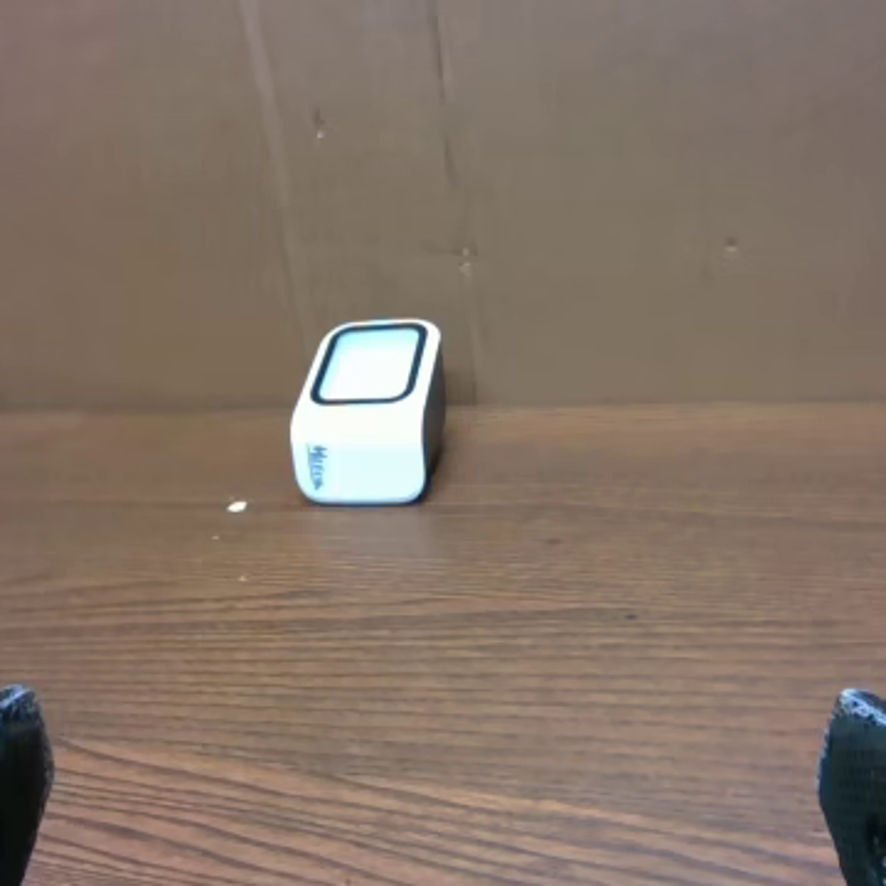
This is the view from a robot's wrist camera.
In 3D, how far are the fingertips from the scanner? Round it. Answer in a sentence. The distance from the fingertips to the scanner is 42 centimetres.
